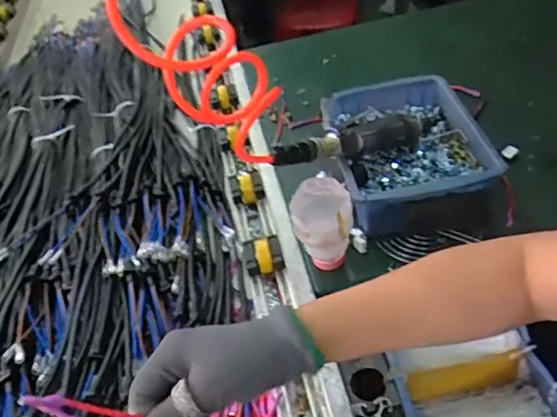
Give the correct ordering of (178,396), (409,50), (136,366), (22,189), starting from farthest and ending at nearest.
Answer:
1. (409,50)
2. (22,189)
3. (136,366)
4. (178,396)

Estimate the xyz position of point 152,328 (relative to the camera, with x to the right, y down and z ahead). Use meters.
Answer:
(-0.162, 0.155, 0.714)

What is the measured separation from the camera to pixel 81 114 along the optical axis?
1.13 meters

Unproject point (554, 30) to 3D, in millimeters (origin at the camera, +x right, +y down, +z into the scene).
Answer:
(505, -326, 1012)

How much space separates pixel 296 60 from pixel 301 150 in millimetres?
495

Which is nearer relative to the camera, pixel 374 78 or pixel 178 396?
pixel 178 396

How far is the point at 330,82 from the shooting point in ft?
3.72

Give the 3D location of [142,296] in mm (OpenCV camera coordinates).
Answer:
(-182, 118, 742)

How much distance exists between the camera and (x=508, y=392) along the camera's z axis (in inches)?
24.88

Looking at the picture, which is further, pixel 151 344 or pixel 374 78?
pixel 374 78

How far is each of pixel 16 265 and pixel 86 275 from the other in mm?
130

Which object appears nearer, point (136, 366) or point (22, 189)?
point (136, 366)

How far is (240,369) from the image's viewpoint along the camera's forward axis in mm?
385

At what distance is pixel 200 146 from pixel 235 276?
1.047 feet

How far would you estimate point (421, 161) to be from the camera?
73.1 cm

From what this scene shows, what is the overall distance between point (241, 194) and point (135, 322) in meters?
0.26

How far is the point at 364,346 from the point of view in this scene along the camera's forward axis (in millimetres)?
430

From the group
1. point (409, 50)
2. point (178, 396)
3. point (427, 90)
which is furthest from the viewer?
point (409, 50)

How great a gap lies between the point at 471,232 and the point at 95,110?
31.14 inches

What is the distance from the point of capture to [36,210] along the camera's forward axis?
922mm

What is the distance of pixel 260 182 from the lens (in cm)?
83.4

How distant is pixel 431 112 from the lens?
2.609 ft

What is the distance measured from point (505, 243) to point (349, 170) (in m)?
0.28
